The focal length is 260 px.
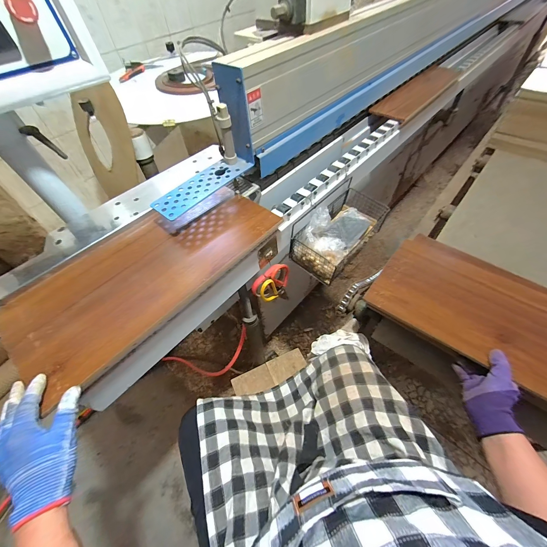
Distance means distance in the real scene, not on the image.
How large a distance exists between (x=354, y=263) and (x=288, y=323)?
0.568 meters

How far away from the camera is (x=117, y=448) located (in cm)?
119.9

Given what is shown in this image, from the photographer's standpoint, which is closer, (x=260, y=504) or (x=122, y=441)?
(x=260, y=504)

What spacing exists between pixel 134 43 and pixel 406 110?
1.947 metres

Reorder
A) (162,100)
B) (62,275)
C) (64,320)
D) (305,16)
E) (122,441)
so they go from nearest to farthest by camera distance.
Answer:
(64,320)
(62,275)
(305,16)
(162,100)
(122,441)

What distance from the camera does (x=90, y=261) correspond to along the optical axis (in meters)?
0.511

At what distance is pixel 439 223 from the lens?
0.944 meters

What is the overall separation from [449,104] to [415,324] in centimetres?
140.7

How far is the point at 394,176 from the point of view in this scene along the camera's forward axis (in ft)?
5.192

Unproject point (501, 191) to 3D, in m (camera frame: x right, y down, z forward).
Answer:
(1.044, -0.378, 1.186)

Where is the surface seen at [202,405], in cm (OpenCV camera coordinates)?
(-16.0, 29.9, 58.4)

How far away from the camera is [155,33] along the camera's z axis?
1795 mm

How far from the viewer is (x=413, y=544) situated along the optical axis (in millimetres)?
193

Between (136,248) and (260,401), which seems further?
(260,401)

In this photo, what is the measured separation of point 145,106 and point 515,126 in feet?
5.015

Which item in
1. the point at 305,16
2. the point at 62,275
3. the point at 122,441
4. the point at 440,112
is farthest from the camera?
the point at 440,112

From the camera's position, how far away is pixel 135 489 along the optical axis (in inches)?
44.52

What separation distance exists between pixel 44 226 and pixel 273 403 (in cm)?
188.0

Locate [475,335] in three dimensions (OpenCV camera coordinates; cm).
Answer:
(41.4, 12.6, 52.9)

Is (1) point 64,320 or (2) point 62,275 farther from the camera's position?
(2) point 62,275

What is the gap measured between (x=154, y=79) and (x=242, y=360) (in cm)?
134.6

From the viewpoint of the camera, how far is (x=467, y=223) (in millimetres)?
855

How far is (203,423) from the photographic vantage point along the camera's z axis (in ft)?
1.782
